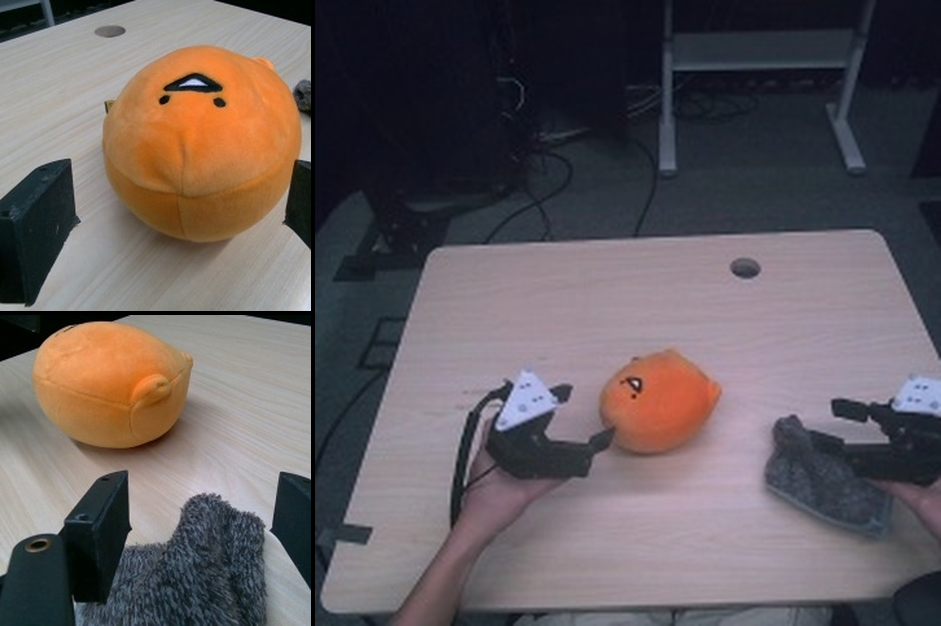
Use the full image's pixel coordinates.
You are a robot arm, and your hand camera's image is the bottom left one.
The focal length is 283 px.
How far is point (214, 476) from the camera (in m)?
0.239
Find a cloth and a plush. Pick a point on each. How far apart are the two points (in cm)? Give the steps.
Cloth: pixel (211, 561), depth ≈ 12.7 cm
Plush: pixel (108, 382), depth ≈ 21.5 cm
Difference across the image ≈ 12.7 cm
Depth difference = 21.5 - 12.7 = 8.8 cm
Straight-line distance = √(difference across the image² + depth difference²) = √(12.7² + 8.8²) = 15.5 cm
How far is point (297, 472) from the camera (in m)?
0.230
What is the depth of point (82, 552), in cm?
7.1
